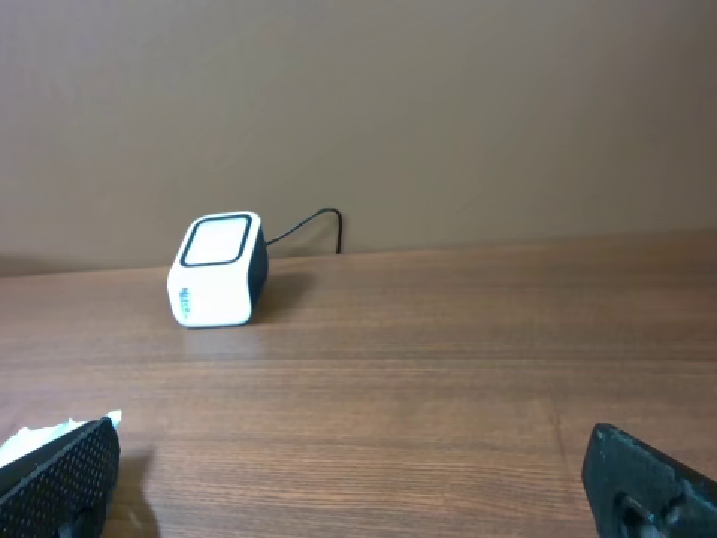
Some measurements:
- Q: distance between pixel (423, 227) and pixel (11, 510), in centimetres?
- 57.4 centimeters
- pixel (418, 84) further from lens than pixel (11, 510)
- Yes
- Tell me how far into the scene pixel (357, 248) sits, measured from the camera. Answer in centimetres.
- 64.3 centimeters
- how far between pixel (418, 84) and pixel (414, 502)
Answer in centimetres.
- 42.9 centimeters
